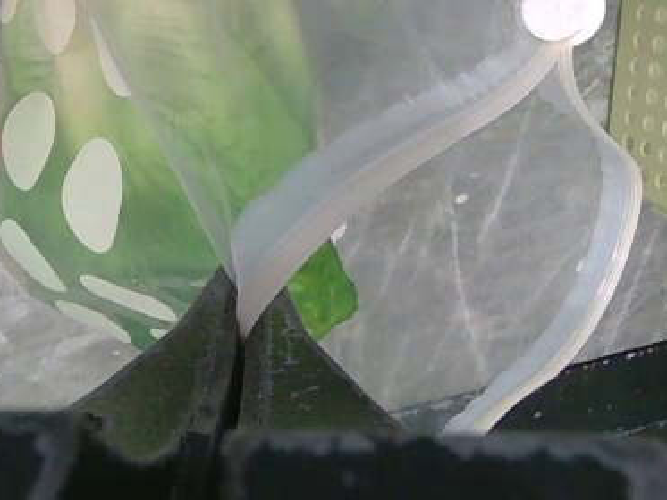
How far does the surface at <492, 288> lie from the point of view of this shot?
Depth: 49.2 centimetres.
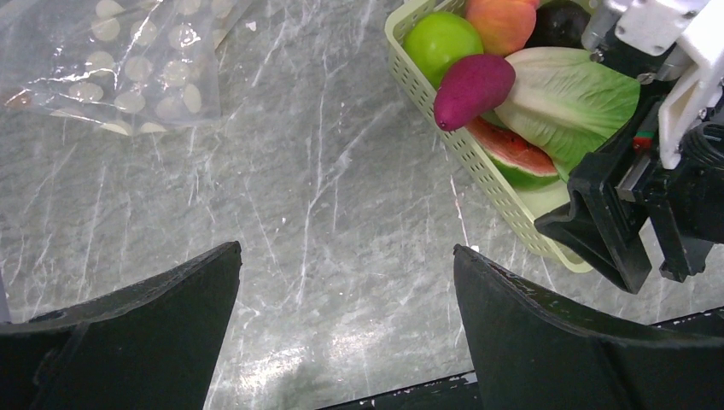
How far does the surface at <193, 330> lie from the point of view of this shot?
Depth: 10.8 centimetres.
